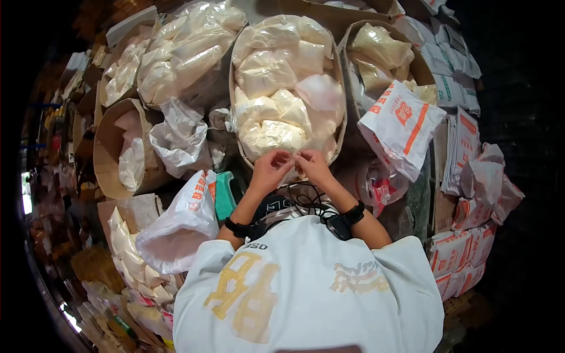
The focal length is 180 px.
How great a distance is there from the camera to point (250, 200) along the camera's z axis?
0.442 meters

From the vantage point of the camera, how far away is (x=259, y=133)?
72.5 cm

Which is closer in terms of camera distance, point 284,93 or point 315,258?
point 315,258

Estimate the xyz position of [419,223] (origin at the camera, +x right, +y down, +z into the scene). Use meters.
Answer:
(1.297, 0.433, 1.528)

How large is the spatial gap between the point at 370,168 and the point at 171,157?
1056mm

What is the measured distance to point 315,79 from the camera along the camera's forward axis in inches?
27.88

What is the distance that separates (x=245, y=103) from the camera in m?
0.707

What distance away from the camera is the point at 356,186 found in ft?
3.417

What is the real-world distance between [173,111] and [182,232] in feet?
2.194

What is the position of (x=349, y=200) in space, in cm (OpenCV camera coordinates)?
(13.9, 4.7, 44.7)

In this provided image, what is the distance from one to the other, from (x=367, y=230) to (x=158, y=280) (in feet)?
3.831

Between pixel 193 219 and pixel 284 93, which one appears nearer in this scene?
pixel 193 219

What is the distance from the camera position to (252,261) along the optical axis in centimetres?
31.2

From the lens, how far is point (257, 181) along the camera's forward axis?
1.484ft

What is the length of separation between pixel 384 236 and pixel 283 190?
2.070 feet

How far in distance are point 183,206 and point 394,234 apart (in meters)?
1.484

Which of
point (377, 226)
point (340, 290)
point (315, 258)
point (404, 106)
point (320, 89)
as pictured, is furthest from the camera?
point (404, 106)

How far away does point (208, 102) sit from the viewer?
0.894 m

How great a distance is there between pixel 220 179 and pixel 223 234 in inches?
27.35

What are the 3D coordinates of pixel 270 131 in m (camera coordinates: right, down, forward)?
(-0.103, -0.207, 0.724)

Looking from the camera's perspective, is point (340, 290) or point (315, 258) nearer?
point (340, 290)

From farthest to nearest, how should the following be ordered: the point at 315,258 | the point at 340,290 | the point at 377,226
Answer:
the point at 377,226, the point at 315,258, the point at 340,290

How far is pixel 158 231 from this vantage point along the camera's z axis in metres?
0.519
